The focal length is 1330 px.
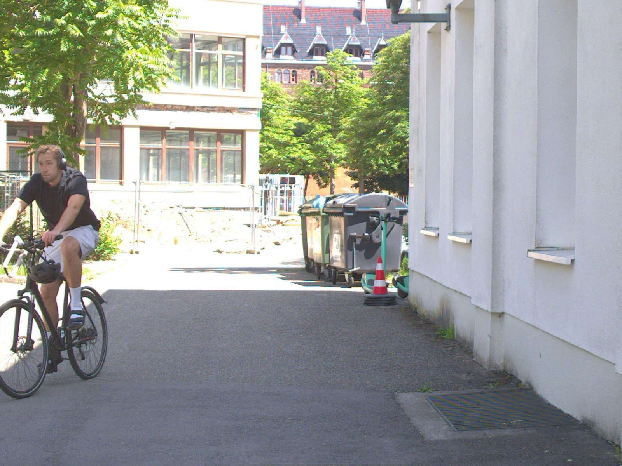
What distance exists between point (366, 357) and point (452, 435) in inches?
149

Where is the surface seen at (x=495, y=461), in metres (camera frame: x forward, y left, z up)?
(7.26, -1.01, -1.24)

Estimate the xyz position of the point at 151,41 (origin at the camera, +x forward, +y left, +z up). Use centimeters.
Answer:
(2771, 333, 395)

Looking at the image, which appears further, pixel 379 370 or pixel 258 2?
pixel 258 2

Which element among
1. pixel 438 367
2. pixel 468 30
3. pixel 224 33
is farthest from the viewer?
pixel 224 33

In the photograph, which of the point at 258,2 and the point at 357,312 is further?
the point at 258,2

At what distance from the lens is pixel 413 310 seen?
16.2 m

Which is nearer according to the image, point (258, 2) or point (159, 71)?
point (159, 71)

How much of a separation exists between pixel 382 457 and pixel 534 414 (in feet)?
5.59

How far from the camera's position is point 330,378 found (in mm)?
10600

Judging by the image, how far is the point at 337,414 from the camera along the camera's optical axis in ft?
29.4

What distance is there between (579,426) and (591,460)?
42.8 inches

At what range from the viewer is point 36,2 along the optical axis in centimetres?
3151

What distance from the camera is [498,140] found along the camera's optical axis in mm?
10797

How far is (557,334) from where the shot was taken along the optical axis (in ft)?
29.8

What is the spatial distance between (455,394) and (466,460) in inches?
89.0

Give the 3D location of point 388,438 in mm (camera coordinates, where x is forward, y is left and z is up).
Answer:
(8086, -470, -1239)

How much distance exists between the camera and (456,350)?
12361 millimetres

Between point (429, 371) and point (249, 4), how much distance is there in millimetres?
49789

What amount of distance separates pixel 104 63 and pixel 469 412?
18.5 m

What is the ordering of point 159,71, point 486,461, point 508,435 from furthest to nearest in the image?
point 159,71 > point 508,435 > point 486,461

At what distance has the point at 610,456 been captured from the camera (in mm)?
7343

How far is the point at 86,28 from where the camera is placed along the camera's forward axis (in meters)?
25.3
